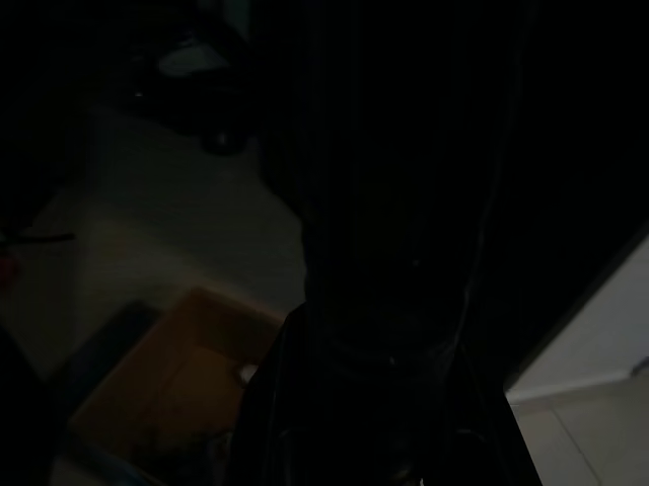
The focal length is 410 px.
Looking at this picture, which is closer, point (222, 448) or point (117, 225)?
point (222, 448)

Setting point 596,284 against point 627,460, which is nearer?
point 596,284

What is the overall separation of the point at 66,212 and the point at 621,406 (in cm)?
123.7

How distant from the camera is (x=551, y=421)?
793 mm

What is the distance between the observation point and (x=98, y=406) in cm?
53.4

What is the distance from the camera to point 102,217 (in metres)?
0.903

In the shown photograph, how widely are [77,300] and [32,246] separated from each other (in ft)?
0.547

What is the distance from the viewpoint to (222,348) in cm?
75.7

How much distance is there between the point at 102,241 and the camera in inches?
33.84

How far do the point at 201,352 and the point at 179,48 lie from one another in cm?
71.9

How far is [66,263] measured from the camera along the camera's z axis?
0.816m

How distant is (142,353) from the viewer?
1.999ft

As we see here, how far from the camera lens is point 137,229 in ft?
2.929

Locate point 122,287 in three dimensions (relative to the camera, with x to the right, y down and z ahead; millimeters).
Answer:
(-396, 95, 800)

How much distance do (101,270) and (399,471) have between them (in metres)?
0.879

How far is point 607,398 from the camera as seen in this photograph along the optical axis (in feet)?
2.757

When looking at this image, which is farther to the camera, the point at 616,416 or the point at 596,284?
the point at 616,416

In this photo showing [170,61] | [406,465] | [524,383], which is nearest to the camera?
[406,465]

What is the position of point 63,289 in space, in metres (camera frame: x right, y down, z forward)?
(-0.503, 0.098, 0.787)

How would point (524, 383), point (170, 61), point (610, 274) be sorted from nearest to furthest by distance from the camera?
point (610, 274) → point (524, 383) → point (170, 61)

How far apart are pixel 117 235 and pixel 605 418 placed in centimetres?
106.8

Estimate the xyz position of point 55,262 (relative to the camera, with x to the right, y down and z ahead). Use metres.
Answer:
(-0.537, 0.049, 0.814)

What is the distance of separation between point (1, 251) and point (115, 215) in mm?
213
